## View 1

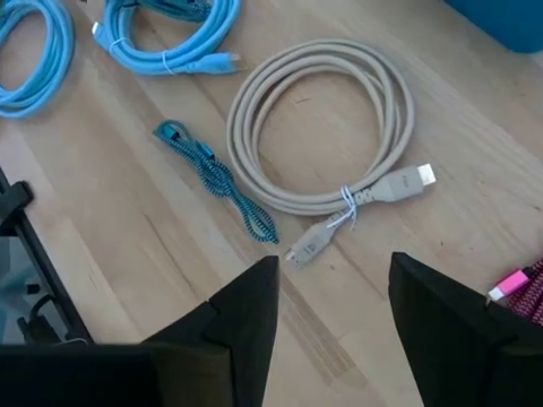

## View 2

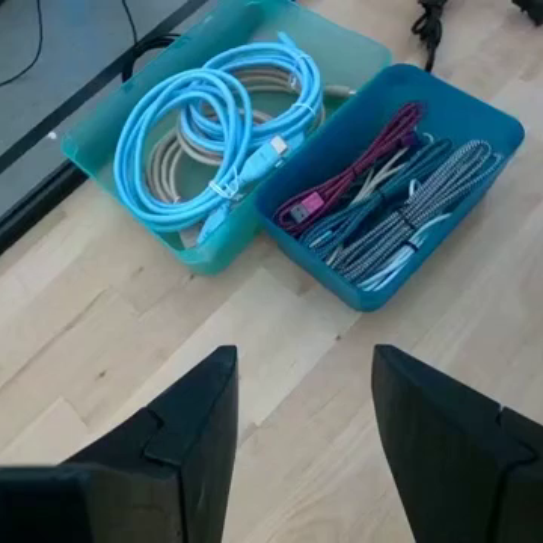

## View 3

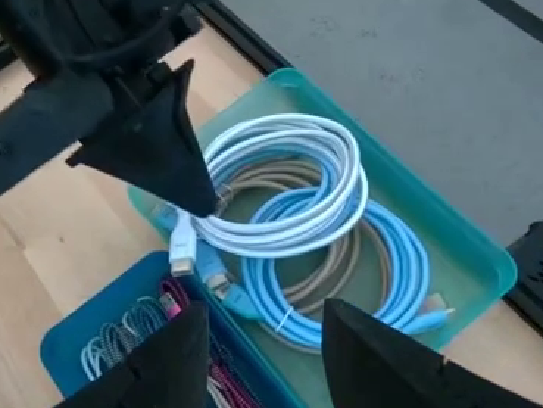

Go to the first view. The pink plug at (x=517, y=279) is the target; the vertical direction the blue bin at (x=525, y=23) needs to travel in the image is down.
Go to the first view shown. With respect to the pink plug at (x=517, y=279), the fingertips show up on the left side of the frame.
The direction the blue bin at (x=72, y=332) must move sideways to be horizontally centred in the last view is right.
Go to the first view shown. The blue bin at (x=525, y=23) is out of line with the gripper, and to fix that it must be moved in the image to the left.
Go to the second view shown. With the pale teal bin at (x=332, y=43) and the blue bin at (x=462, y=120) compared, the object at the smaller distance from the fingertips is the blue bin.
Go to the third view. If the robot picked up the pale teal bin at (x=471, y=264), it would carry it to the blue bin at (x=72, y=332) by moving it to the left in the frame.
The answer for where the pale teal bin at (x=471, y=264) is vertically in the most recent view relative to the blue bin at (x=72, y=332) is up.
